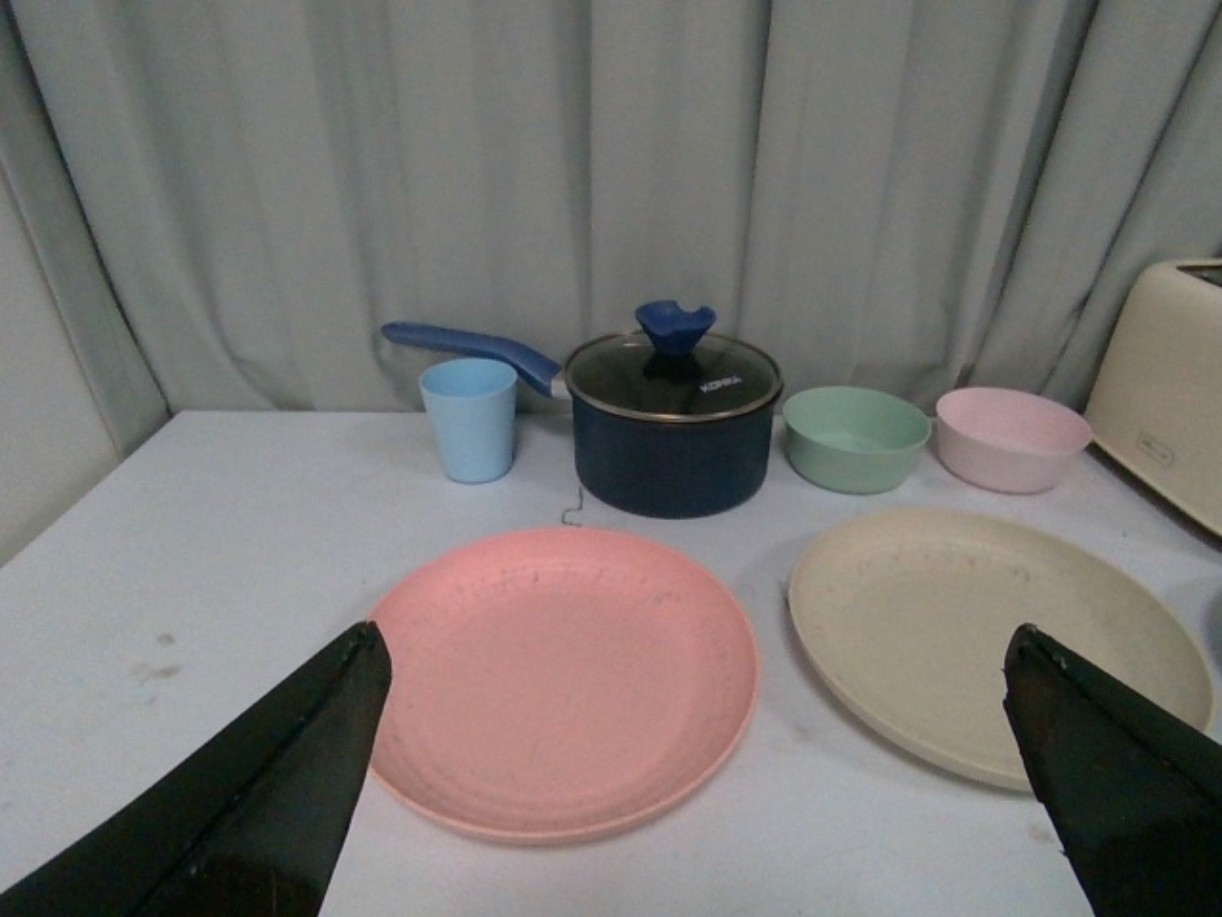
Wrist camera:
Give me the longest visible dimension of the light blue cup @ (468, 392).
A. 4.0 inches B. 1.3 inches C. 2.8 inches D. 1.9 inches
A
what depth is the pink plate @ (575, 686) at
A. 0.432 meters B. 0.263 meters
A
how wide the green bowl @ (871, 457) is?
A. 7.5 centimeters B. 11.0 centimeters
B
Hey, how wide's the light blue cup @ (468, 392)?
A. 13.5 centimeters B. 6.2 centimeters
B
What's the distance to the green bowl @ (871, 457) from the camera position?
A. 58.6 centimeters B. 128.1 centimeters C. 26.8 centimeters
A
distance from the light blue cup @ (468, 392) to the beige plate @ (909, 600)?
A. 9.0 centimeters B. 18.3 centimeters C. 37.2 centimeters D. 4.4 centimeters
C
